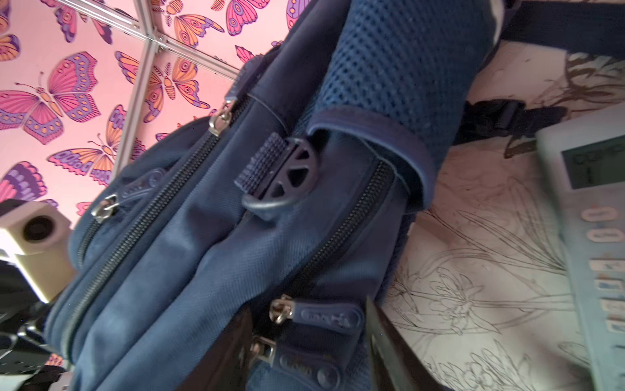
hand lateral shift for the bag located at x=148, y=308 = 6.5cm left
